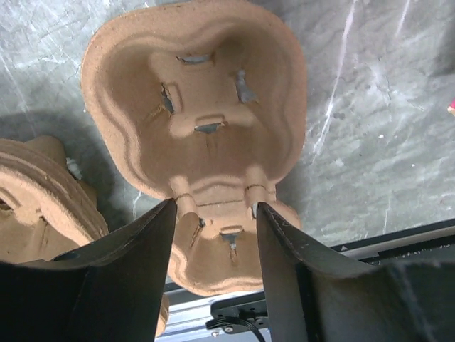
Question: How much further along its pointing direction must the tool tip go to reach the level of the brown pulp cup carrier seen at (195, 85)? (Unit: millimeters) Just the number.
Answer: 67

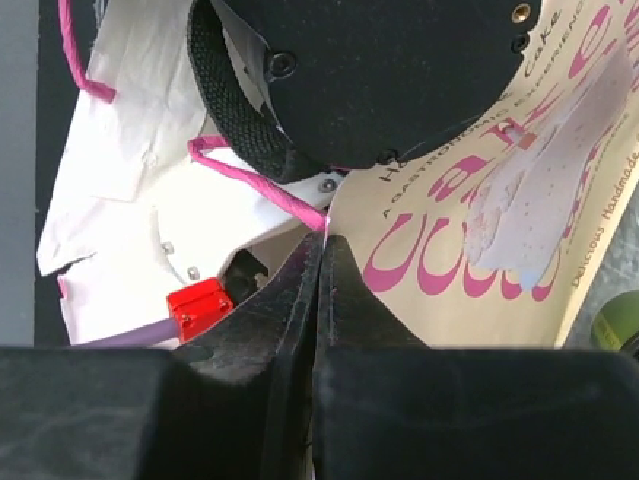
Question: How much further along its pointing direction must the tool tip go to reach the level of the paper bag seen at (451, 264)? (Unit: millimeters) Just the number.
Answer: 18

